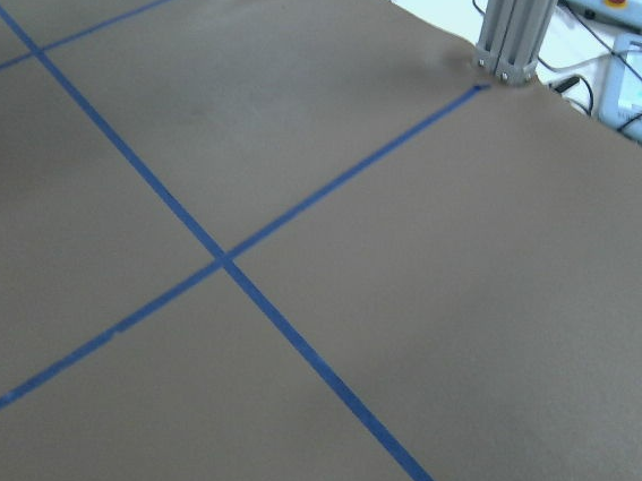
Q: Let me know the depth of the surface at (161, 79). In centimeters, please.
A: 60.3 cm
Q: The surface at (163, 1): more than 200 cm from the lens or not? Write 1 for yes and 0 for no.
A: 0
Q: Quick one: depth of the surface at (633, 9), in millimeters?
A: 809 mm
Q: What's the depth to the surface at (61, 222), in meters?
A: 0.482 m
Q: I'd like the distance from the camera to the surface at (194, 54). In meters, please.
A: 0.630 m
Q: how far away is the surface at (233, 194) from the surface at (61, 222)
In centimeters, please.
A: 15.6 cm
